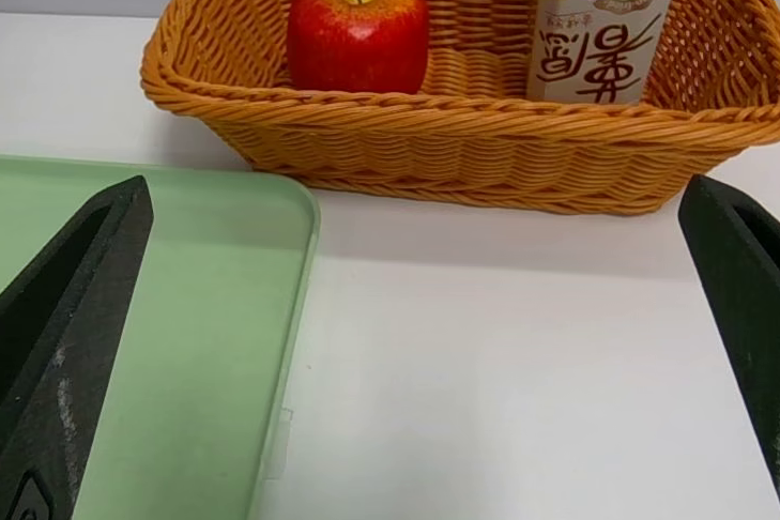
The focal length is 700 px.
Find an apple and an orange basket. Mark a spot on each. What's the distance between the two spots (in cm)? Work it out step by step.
Apple: pixel (360, 13), depth ≈ 35.6 cm
Orange basket: pixel (463, 144), depth ≈ 32.5 cm
Offset across the image ≈ 8.6 cm
Depth offset = 35.6 − 32.5 = 3.1 cm
Total distance = √(offset across the image² + depth offset²) = √(8.6² + 3.1²) = 9.1 cm
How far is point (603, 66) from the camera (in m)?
0.355
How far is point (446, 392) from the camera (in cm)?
31.0
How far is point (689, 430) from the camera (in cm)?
29.3
